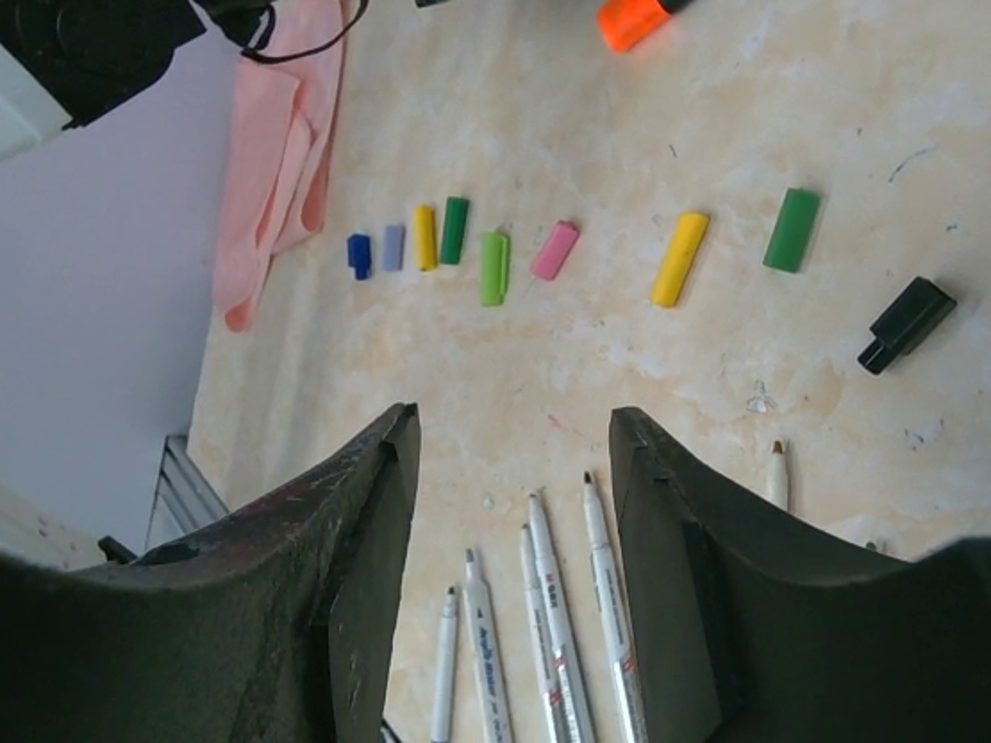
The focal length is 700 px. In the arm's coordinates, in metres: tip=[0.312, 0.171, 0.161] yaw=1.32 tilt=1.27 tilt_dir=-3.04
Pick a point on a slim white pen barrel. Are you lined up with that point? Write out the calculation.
Slim white pen barrel: at (447, 645)
Spot straight below the gripper: (829, 444)
Error right in the picture ~ -0.225 m
Error up in the picture ~ -0.100 m
Picture right, in the arm's axes = (cos(yaw), sin(yaw)) = (cos(1.32), sin(1.32)) = (0.248, 0.969)
Picture up, in the arm's axes = (-sin(yaw), cos(yaw)) = (-0.969, 0.248)
Move = error right * picture right + error up * picture up = -0.225 * (0.248, 0.969) + (-0.100) * (-0.969, 0.248) = (0.041, -0.243) m
Goal = tip + move = (0.312, 0.171) + (0.041, -0.243) = (0.353, -0.072) m
Length of the move = sqrt(0.041**2 + (-0.243)**2) = 0.246 m
Lined up (within 0.02 m)? 0.246 >= 0.02, so no
